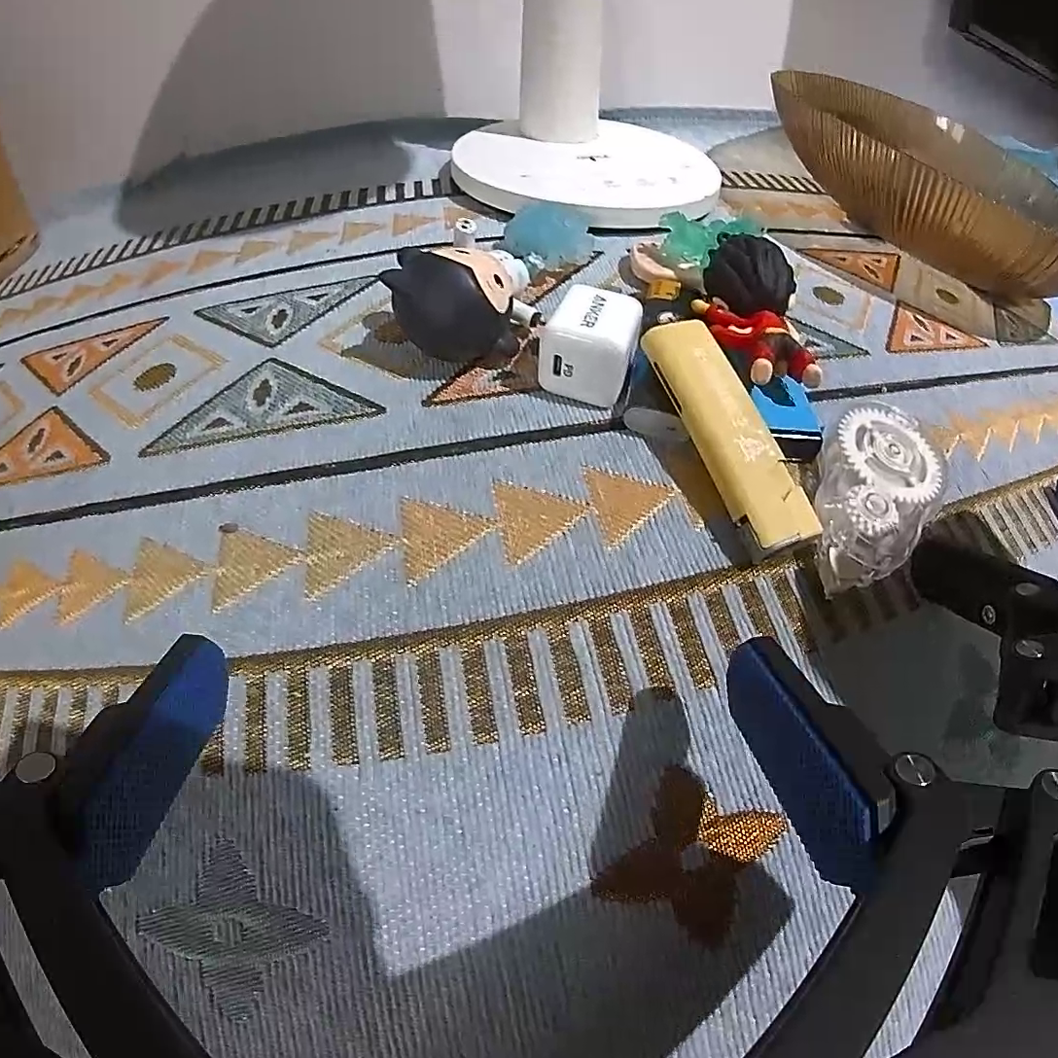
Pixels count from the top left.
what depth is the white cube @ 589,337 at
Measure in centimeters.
17.3cm
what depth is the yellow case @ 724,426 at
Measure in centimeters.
15.8cm
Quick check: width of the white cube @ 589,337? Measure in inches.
1.1in
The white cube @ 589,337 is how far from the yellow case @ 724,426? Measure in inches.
1.9in
